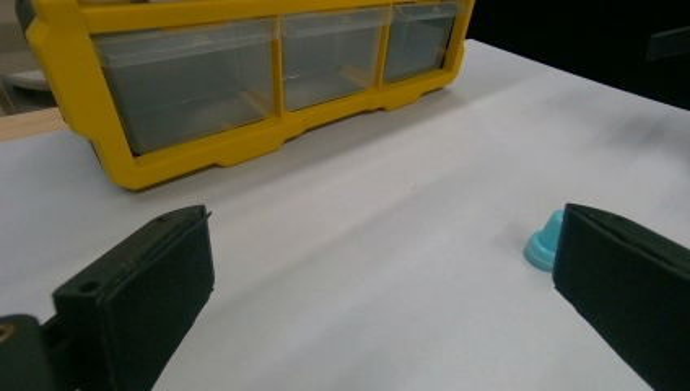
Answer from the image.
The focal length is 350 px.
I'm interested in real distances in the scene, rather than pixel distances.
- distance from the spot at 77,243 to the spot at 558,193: 35.9 centimeters
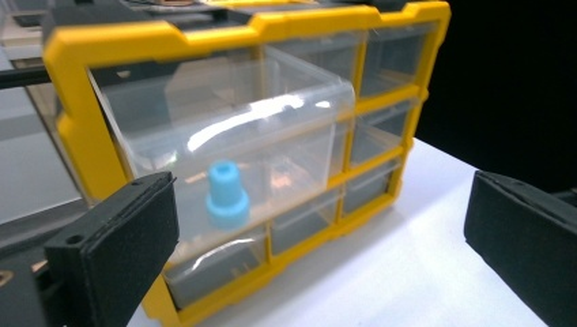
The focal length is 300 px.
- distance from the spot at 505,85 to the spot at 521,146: 22.5 centimeters
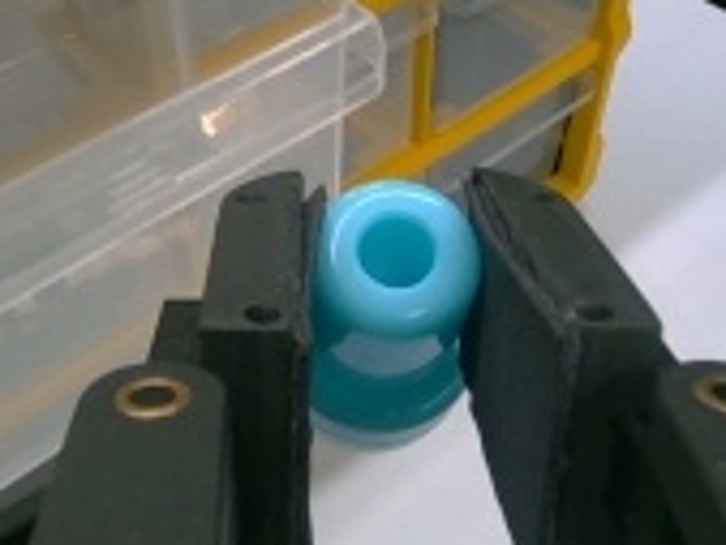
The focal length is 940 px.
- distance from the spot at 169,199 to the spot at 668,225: 43.7 centimeters
